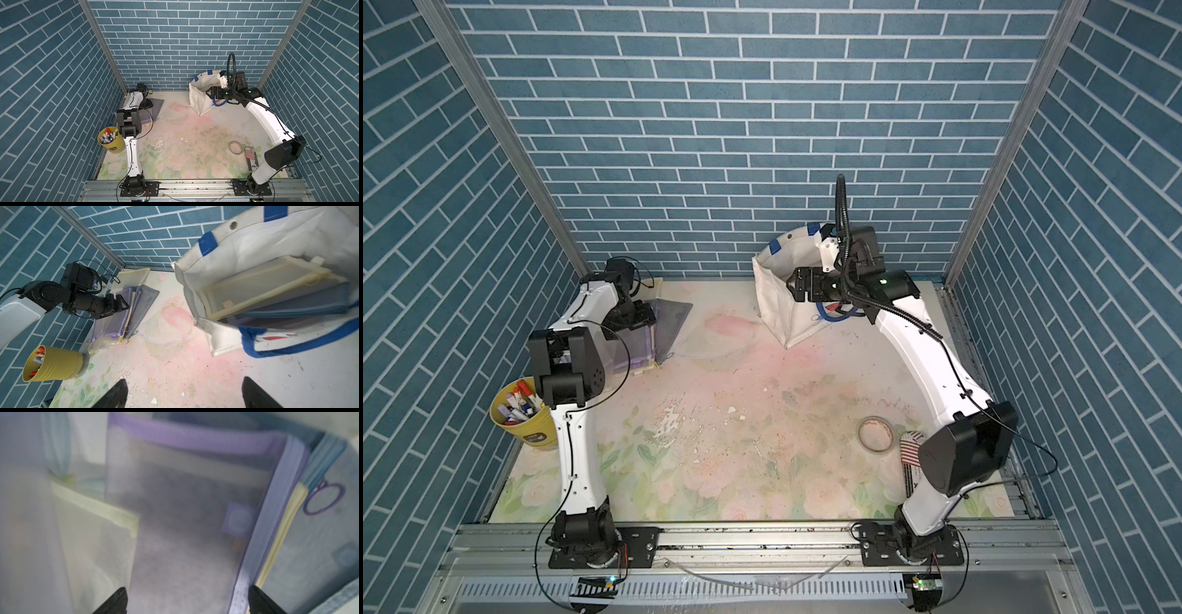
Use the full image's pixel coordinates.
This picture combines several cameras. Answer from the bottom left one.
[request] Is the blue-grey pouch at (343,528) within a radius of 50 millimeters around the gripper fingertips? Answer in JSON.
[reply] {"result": false}
